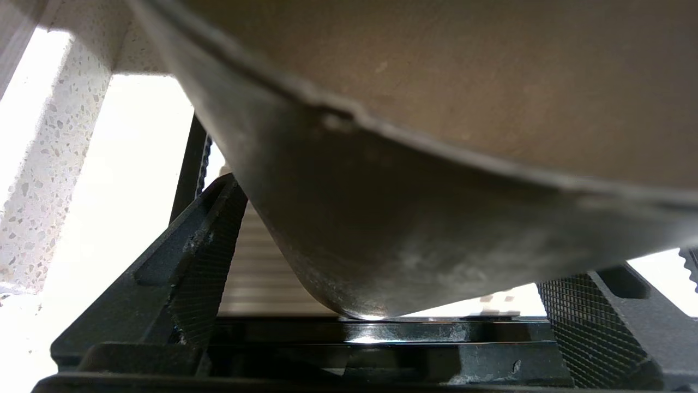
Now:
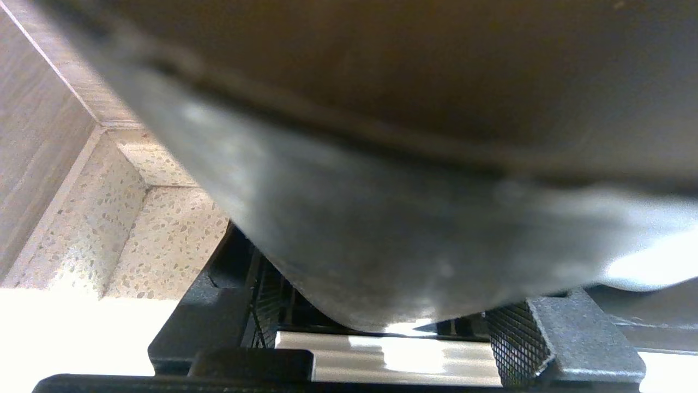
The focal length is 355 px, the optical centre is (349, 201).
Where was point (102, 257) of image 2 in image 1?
[99, 34]
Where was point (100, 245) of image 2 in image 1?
[96, 22]
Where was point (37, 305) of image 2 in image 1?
[57, 43]
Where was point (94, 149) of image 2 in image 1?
out of view
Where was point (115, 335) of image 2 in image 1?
[119, 98]
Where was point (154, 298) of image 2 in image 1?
[147, 74]
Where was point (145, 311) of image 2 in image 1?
[142, 83]
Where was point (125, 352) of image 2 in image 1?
[129, 108]
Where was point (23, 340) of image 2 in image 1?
[52, 64]
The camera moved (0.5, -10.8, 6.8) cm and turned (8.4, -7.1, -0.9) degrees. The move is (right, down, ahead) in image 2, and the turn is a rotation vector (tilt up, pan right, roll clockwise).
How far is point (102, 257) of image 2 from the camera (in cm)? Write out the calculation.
Same point in image 1: (99, 34)
Lens distortion: small
Corrected for the turn = (99, 34) rotated by (-8.4, 7.1, 0.9) degrees = (173, 100)
Parallax in y = 100 - 257 = -157 px
Pixels from centre = 100 - 201 = -101 px
Depth = (focal length · move down - pixels from centre · move ahead) / parallax = (355 · (-10.8) - (-101) · 6.8) / (-157) = (-3834 - (-686.8)) / (-157) = -3147.2 / (-157) = 20.0 cm
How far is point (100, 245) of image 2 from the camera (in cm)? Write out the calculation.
Same point in image 1: (96, 22)
Lens distortion: small
Corrected for the turn = (96, 22) rotated by (-8.4, 7.1, 0.9) degrees = (171, 90)
Parallax in y = 90 - 245 = -155 px
Pixels from centre = 90 - 201 = -111 px
Depth = (focal length · move down - pixels from centre · move ahead) / parallax = (355 · (-10.8) - (-111) · 6.8) / (-155) = (-3834 - (-754.8)) / (-155) = -3079.2 / (-155) = 19.9 cm
